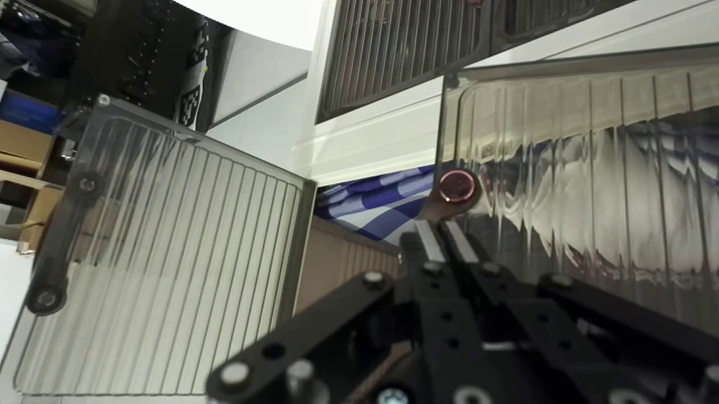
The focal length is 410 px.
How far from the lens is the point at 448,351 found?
8.6 centimetres

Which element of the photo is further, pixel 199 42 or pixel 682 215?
pixel 199 42

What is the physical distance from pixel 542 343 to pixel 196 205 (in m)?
0.301

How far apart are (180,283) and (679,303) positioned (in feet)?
1.021

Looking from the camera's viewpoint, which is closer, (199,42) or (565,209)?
(565,209)

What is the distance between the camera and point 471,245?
0.145m

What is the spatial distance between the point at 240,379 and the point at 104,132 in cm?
27.2

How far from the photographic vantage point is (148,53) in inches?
62.32

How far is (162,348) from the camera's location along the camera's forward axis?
304 millimetres

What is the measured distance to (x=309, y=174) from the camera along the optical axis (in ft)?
1.308

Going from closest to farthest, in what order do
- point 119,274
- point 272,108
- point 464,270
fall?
1. point 464,270
2. point 119,274
3. point 272,108

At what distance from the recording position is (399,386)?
0.085m

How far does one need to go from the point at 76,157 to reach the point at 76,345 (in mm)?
124

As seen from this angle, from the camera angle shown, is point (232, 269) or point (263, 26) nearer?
point (232, 269)

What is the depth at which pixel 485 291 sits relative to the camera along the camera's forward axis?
116 millimetres

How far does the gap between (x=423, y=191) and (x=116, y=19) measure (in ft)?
5.387

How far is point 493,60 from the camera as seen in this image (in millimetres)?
271

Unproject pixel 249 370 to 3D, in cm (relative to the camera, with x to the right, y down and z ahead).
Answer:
(-2.3, 3.5, 8.6)

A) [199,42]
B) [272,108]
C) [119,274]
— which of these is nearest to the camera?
[119,274]

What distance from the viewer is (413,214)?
438 millimetres

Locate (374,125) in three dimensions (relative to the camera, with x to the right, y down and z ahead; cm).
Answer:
(1.3, -6.4, 34.3)

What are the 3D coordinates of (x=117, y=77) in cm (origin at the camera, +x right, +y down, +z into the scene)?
(-88.8, -45.8, 151.7)

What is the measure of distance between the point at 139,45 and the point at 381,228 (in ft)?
5.015
